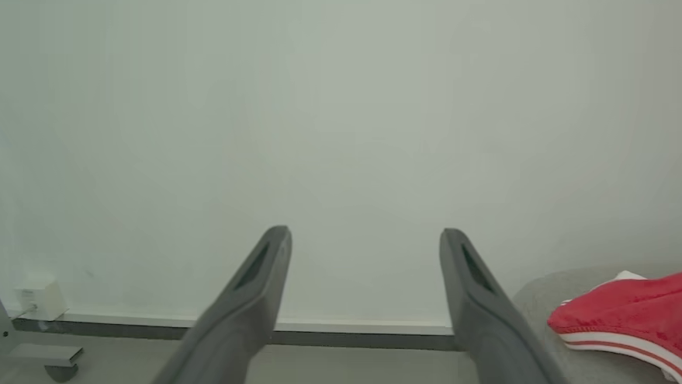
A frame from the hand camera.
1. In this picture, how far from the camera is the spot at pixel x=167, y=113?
0.737 metres
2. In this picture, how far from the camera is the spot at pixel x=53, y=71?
0.758 metres
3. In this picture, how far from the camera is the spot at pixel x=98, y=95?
0.754 metres
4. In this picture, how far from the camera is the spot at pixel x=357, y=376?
0.752 metres
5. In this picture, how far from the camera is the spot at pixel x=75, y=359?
0.792 metres
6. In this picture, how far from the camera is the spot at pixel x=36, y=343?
0.912 metres
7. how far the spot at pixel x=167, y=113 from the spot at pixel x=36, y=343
0.674 metres
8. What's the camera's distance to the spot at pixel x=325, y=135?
0.690 metres
